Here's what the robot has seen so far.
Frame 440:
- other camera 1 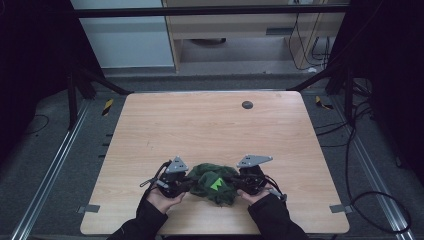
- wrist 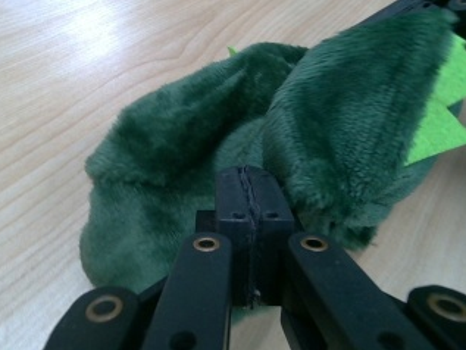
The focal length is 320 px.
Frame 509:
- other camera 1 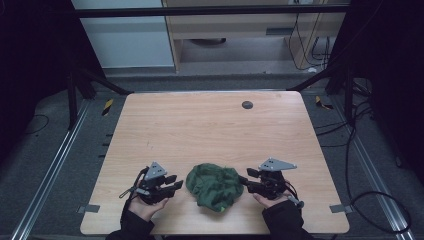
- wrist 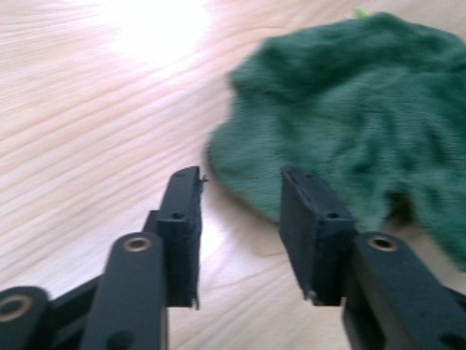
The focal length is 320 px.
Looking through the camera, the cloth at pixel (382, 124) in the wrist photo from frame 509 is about 6.4 inches away.
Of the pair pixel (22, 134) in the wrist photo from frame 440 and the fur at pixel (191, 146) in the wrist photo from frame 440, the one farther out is pixel (22, 134) in the wrist photo from frame 440.
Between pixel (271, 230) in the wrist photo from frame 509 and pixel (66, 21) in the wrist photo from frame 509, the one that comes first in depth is pixel (271, 230) in the wrist photo from frame 509.
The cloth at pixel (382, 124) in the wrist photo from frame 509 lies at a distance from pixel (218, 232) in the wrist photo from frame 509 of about 3.8 inches.
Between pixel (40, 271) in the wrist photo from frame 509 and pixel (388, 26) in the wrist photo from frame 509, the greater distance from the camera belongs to pixel (388, 26) in the wrist photo from frame 509.
